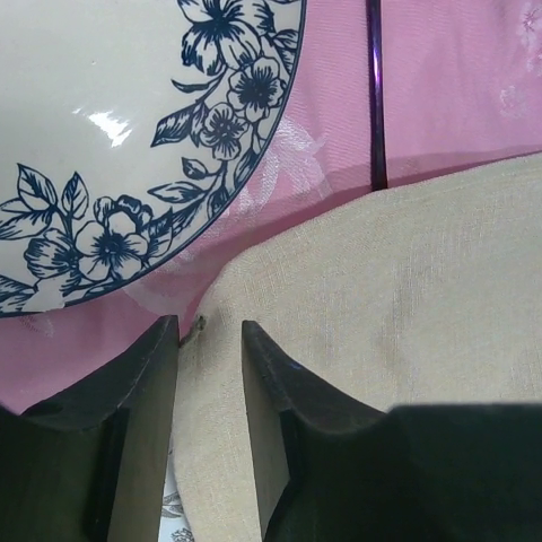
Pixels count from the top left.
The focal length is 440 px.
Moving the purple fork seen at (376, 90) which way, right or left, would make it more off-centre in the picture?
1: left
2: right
2
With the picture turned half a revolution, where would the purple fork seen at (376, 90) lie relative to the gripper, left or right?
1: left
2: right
1
